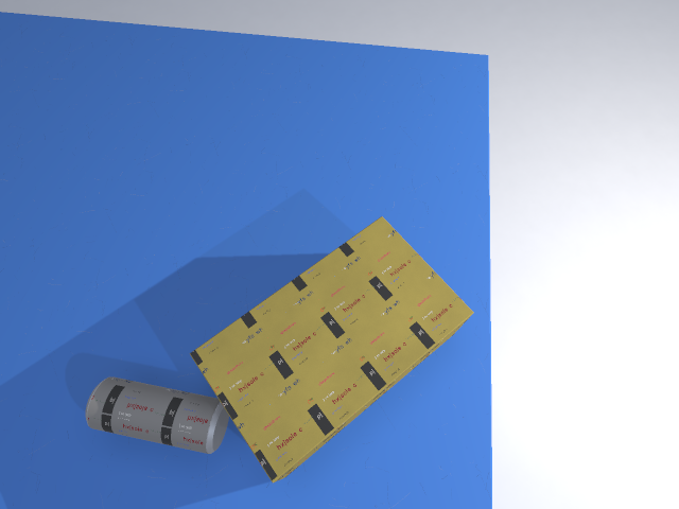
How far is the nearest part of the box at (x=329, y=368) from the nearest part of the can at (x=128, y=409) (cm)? ~0.5 cm
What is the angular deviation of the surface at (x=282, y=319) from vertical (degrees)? ~90 deg
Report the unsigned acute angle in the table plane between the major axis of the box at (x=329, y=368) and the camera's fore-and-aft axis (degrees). ~53 deg
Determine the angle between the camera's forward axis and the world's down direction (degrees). ~24 deg
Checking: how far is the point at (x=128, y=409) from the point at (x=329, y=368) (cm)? ~20.6 cm
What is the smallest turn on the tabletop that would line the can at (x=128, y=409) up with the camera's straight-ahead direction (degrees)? ~78 deg
